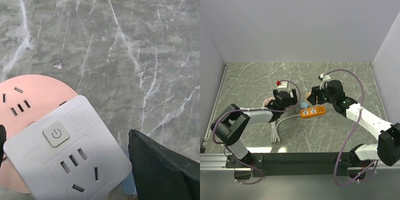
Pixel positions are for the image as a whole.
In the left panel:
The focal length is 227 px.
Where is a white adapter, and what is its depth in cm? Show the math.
Location: (70, 163)
Endpoints: (29, 189), (112, 134)
Size in pixels = √((112 − 29)² + (189 − 134)²) = 100 px
Physical size ≈ 5.7 cm
Distance = focal length × physical size / size in pixels = 227 × 5.7 / 100 = 12.9 cm
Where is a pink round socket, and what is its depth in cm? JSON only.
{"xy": [16, 102], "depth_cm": 18.9}
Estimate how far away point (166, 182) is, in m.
0.088
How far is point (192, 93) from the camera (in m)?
0.274
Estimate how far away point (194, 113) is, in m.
0.267
